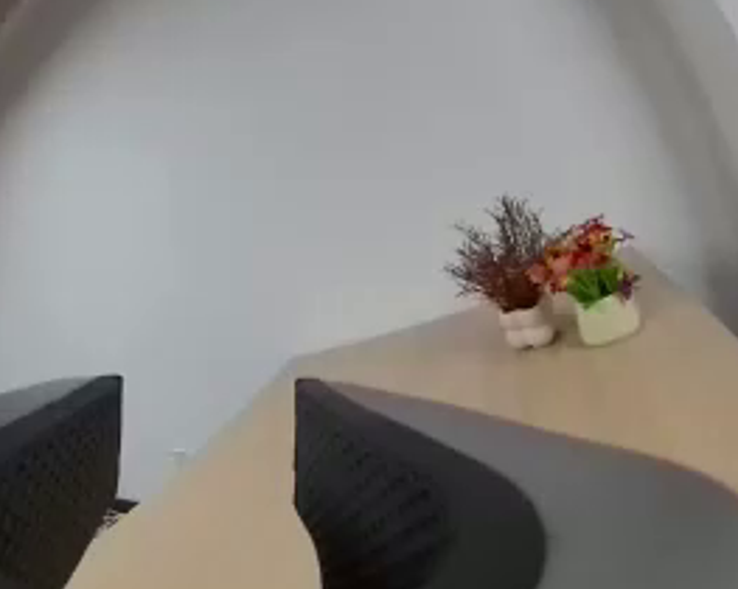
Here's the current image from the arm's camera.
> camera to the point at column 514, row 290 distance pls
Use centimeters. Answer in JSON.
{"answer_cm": 82.6}
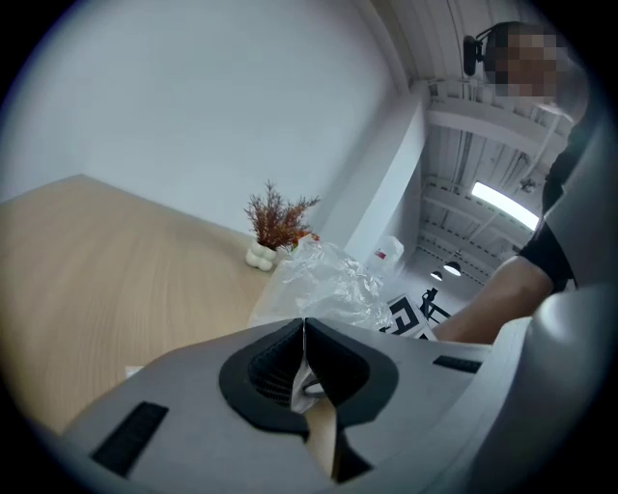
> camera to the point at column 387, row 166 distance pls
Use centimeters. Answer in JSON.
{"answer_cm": 91.7}
